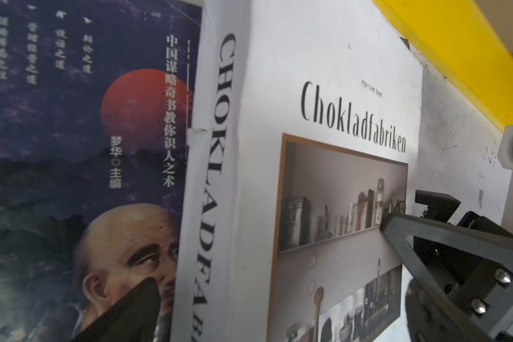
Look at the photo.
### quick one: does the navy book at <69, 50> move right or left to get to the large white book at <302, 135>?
right

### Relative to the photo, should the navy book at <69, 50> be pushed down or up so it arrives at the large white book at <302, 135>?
down

